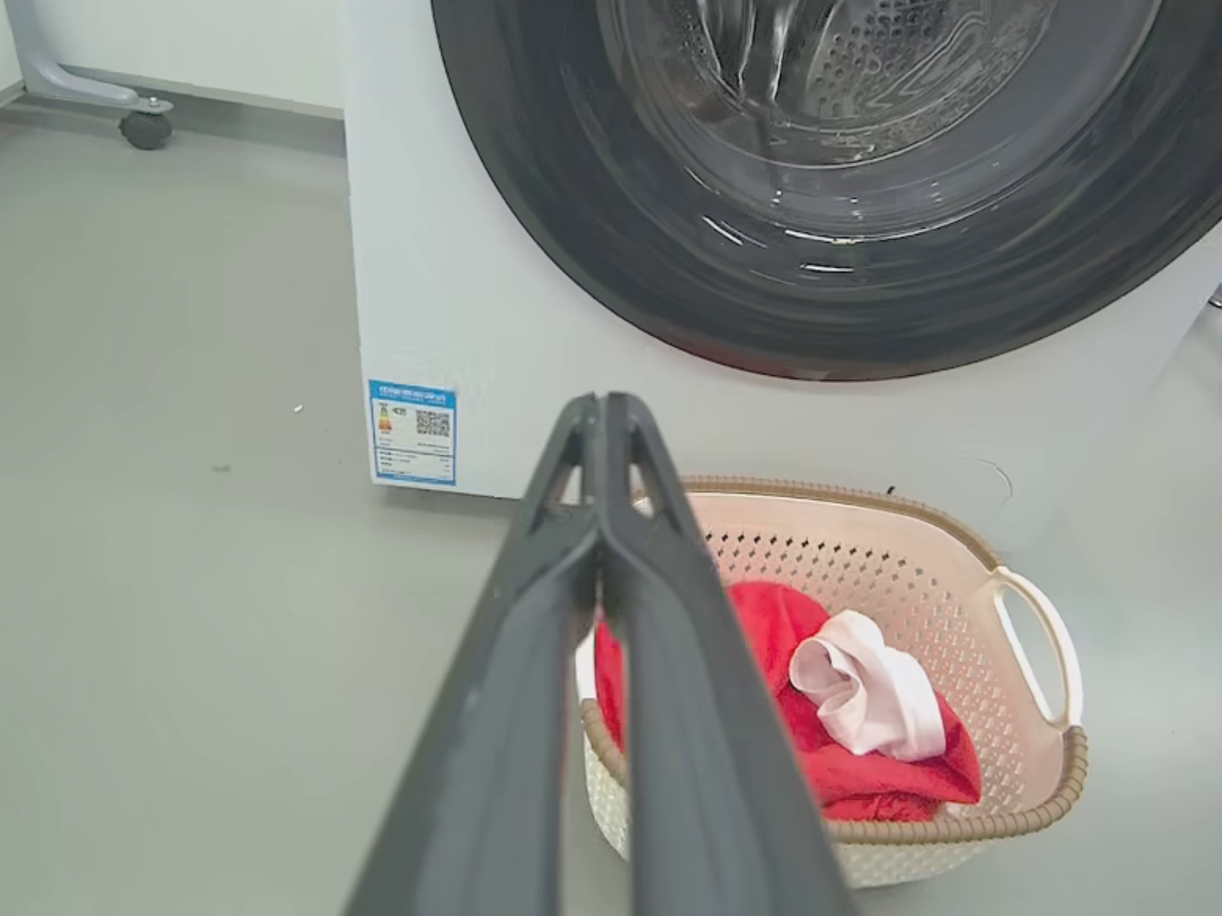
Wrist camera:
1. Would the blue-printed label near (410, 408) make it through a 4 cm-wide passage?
No.
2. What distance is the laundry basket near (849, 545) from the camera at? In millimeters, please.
It's 572 mm away.
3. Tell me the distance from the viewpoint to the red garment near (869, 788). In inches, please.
The red garment near (869, 788) sits about 18 in away.
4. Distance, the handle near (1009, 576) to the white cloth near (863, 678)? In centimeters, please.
Around 12 cm.
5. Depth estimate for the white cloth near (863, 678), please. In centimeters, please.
The camera is 50 cm from the white cloth near (863, 678).
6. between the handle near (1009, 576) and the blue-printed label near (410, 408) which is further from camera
The more distant is the blue-printed label.
